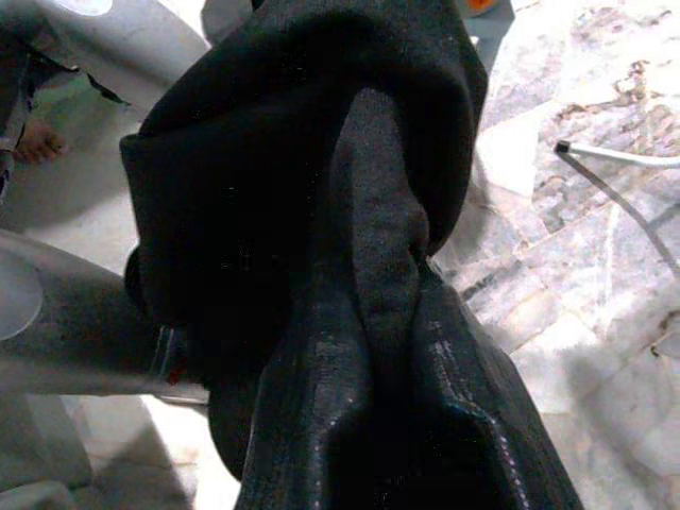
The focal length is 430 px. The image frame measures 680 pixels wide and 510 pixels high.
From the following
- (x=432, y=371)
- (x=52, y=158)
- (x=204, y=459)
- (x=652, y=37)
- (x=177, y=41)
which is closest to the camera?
(x=432, y=371)

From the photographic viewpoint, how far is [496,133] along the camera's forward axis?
1.047 metres

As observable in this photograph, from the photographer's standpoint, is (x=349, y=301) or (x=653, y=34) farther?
(x=653, y=34)

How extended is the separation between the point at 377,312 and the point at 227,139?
5.6 centimetres

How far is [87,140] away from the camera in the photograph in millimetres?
978

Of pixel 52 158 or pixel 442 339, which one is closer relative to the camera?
pixel 442 339

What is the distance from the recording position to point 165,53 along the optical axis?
31.8 cm

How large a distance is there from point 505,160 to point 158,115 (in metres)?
1.036

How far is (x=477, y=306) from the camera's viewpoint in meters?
0.895

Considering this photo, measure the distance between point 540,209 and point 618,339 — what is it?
32.0 centimetres

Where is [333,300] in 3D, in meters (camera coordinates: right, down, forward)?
(-0.001, 0.008, 0.066)

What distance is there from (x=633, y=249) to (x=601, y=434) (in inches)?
16.39

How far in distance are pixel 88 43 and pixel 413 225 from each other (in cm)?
31.0

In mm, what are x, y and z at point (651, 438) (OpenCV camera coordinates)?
(618, 370, 850)

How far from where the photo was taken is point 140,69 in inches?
12.31

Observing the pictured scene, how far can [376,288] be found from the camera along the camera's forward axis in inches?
2.61

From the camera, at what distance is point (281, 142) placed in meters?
0.095

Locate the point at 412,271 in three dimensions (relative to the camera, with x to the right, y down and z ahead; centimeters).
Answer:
(1.2, 0.3, 7.0)

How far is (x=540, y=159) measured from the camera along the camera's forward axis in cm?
103.2

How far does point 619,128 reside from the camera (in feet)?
3.575

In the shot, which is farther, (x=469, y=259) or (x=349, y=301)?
(x=469, y=259)

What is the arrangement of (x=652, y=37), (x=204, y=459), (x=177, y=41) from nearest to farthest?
(x=177, y=41)
(x=204, y=459)
(x=652, y=37)

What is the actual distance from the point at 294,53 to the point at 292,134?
1.7 centimetres
